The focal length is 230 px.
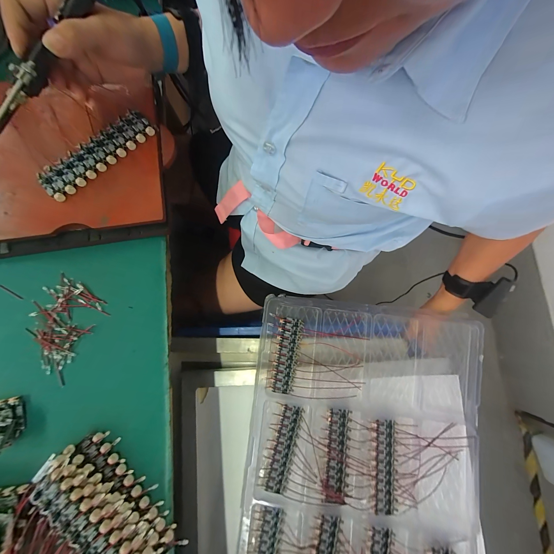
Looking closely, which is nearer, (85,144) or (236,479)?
(85,144)

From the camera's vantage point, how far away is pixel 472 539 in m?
0.397

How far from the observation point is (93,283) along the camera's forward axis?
0.321 metres

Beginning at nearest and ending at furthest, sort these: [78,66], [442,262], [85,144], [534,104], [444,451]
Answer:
[534,104]
[78,66]
[85,144]
[444,451]
[442,262]

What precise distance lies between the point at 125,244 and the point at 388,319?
1.534ft

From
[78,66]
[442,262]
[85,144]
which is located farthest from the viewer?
[442,262]

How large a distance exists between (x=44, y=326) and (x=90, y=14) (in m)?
0.360

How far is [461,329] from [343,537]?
427 mm

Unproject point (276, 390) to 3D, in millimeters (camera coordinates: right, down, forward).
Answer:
(-1, 215, 443)

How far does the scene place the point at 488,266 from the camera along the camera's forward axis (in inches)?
15.20

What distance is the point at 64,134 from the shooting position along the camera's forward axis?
1.040 feet

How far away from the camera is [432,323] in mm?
458

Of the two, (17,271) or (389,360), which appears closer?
(17,271)

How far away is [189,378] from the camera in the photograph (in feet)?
1.497

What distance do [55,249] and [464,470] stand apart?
2.453 ft

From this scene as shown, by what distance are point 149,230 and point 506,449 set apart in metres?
1.489

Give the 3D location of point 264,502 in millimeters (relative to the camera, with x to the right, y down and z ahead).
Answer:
(-22, 410, 426)

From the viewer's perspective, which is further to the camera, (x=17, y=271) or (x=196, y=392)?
(x=196, y=392)

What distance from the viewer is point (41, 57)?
0.710 feet

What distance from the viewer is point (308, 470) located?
0.425 m

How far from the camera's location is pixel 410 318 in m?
0.454

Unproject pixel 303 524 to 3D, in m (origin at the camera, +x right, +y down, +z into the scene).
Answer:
(0.047, 0.434, 0.411)

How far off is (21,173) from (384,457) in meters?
0.711
